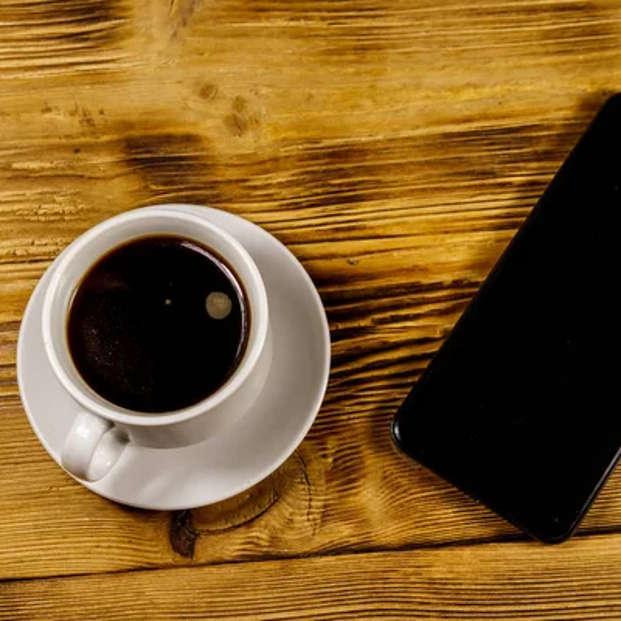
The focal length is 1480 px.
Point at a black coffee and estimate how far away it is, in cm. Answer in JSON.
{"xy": [157, 325], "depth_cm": 52.2}
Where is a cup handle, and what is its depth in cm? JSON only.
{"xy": [92, 447], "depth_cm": 48.9}
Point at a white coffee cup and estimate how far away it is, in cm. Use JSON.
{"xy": [135, 426], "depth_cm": 49.3}
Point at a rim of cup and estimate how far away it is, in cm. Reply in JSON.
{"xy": [62, 305], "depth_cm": 50.8}
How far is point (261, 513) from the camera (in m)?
0.568
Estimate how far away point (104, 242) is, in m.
0.515
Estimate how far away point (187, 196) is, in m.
0.576
